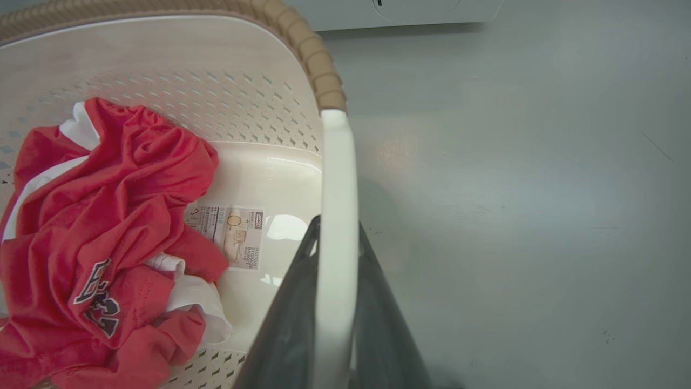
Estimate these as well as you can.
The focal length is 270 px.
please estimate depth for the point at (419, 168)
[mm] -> 258 mm.
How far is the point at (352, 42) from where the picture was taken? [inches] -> 11.0 in.
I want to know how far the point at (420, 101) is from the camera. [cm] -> 26.3 cm.
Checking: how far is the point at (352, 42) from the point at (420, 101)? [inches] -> 3.9 in.
